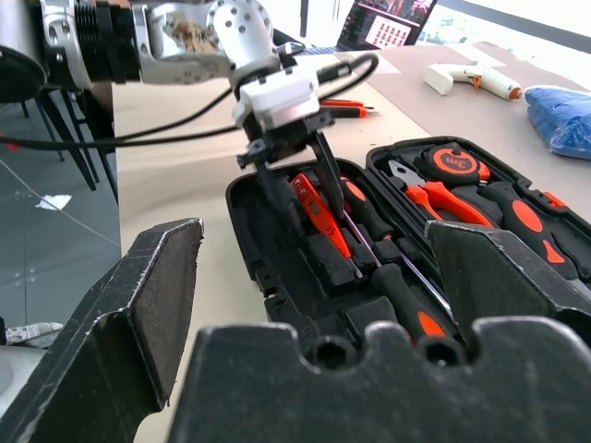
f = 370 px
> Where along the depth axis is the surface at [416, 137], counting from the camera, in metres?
0.48 m
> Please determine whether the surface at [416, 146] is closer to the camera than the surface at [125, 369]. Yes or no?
No
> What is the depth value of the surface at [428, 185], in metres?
0.35 m
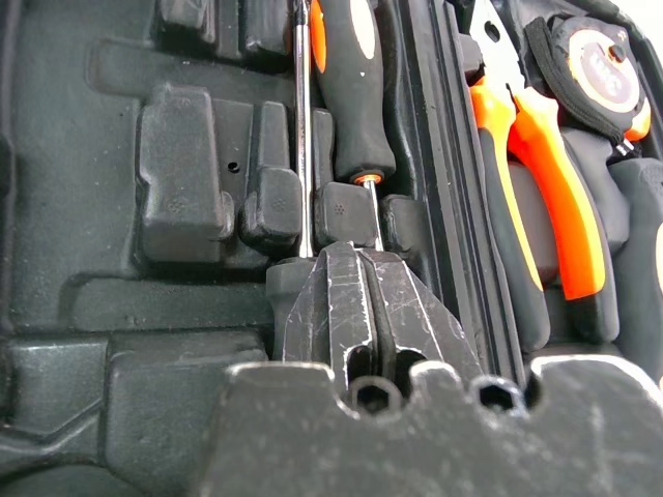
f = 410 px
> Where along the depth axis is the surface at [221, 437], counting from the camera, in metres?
0.04 m
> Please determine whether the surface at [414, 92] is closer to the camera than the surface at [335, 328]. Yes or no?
No
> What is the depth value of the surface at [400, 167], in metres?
0.14 m
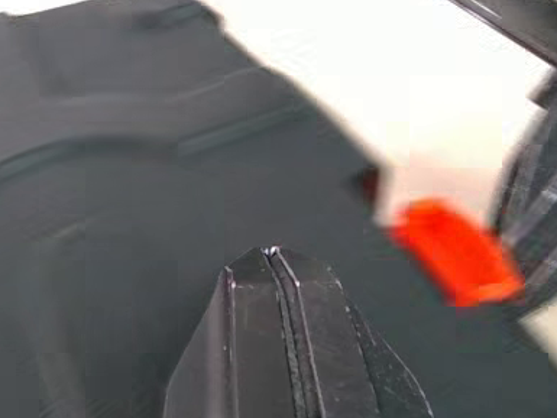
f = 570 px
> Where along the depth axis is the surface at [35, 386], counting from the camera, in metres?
0.09 m
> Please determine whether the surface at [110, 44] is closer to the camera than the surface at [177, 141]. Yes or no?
No
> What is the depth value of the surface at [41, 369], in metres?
0.09 m
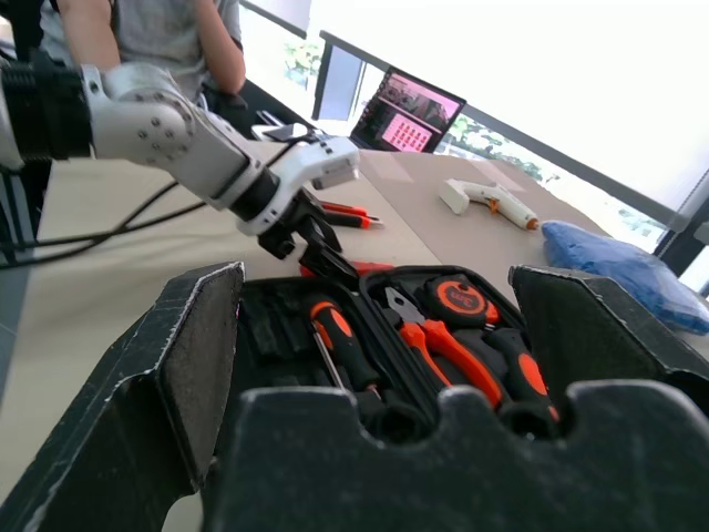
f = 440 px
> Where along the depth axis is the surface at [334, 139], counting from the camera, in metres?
0.38 m
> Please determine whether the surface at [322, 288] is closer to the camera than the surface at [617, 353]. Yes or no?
No
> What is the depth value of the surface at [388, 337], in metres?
0.33 m
